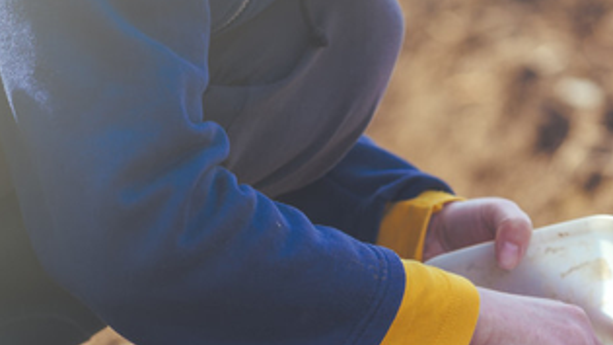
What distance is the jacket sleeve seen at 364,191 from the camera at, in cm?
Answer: about 136.7 centimetres
